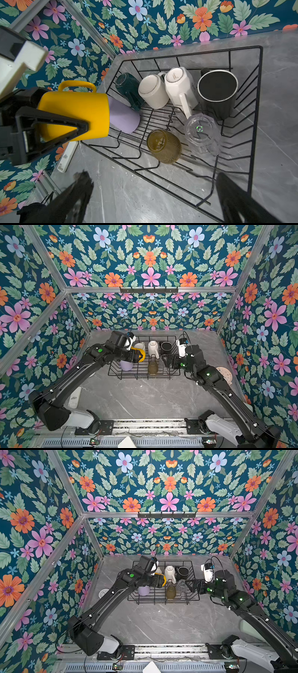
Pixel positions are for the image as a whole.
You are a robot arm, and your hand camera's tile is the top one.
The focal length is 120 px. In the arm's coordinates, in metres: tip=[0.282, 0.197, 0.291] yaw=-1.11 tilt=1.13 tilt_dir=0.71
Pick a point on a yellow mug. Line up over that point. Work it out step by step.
Yellow mug: pixel (75, 112)
Where the gripper would land: (207, 191)
Gap right in the image ≈ -0.126 m
Gap up in the image ≈ 0.092 m
Image right, in the arm's axes = (cos(yaw), sin(yaw)) = (cos(-1.11), sin(-1.11)) = (0.445, -0.896)
Image up, in the arm's axes = (-sin(yaw), cos(yaw)) = (0.896, 0.445)
Move = gap right * image right + gap up * image up = -0.126 * (0.445, -0.896) + 0.092 * (0.896, 0.445) = (0.026, 0.154) m
Target = tip + move = (0.282, 0.197) + (0.026, 0.154) = (0.308, 0.351) m
Length of the move = sqrt(0.026^2 + 0.154^2) = 0.156 m
Lined up before moving (within 0.02 m)? 0.156 >= 0.02, so no
